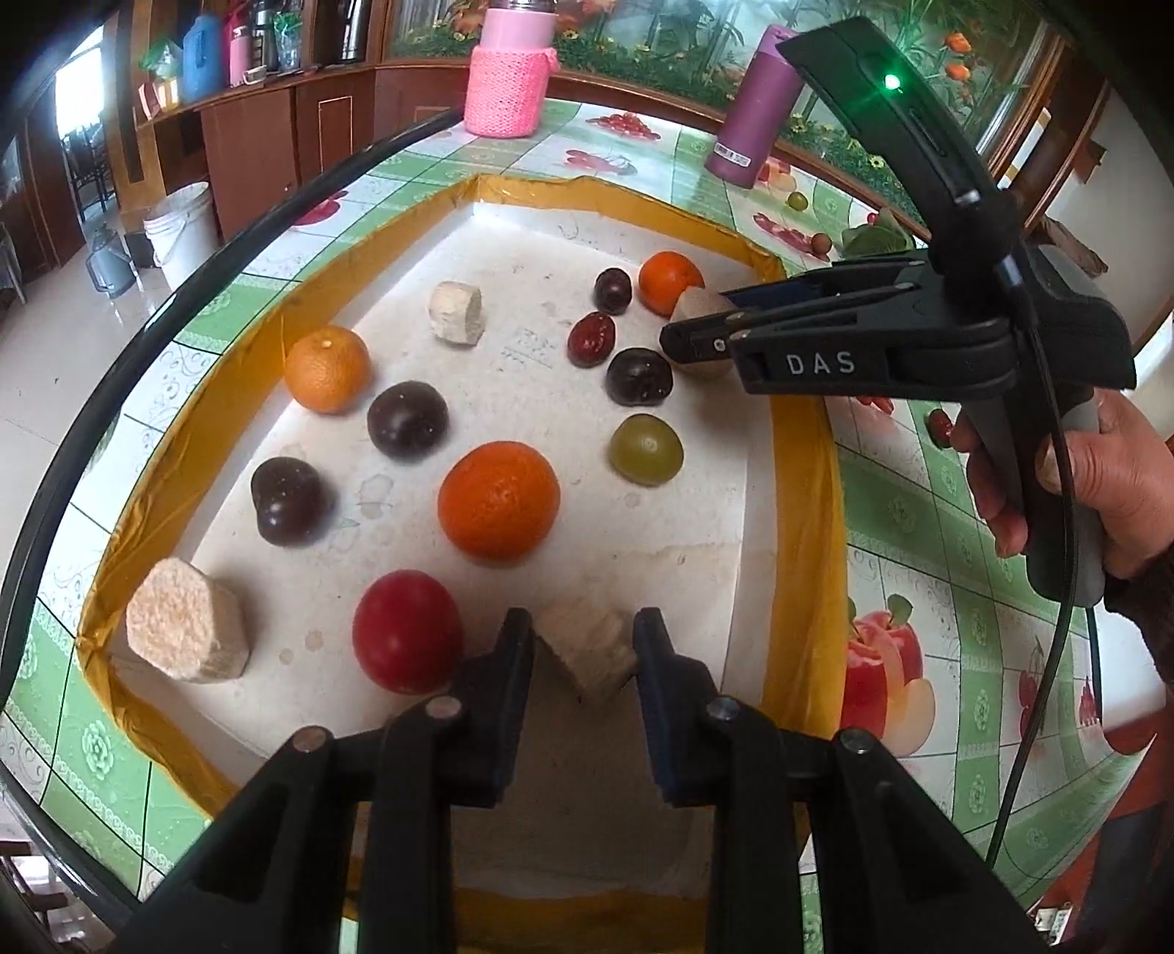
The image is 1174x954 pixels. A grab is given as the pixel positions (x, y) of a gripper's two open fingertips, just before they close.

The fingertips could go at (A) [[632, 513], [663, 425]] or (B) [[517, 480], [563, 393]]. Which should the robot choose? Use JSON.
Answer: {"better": "A", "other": "misses"}

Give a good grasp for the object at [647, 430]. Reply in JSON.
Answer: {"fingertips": [[583, 436], [696, 485]]}

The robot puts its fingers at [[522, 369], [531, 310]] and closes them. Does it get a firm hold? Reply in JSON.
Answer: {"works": false, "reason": "misses"}

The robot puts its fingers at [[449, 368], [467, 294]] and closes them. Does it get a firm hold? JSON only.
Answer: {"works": true}

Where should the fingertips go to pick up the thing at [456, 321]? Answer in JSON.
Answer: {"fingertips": [[417, 314], [491, 341]]}

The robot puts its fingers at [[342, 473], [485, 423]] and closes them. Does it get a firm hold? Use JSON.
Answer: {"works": true}

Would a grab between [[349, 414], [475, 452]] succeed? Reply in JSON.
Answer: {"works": false, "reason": "blocked"}

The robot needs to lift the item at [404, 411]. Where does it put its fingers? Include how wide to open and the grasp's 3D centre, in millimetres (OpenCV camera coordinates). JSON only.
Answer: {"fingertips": [[340, 444], [478, 421]], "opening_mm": 50, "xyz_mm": [-59, -25, 145]}

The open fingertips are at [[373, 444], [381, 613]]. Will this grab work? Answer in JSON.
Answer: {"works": false, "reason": "misses"}

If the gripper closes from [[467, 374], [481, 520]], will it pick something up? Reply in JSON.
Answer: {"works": false, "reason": "finger_hits_object"}

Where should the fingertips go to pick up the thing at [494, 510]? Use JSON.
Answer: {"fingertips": [[406, 503], [586, 531]]}

